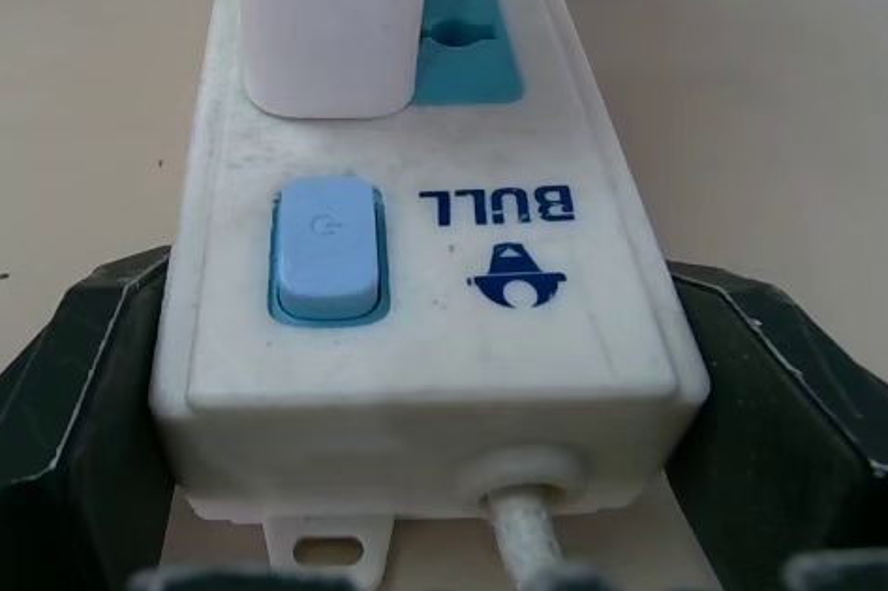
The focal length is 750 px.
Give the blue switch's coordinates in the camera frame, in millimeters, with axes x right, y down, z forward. (-2, 2, 80)
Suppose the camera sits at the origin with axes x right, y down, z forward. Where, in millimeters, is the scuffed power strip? (8, 12, 74)
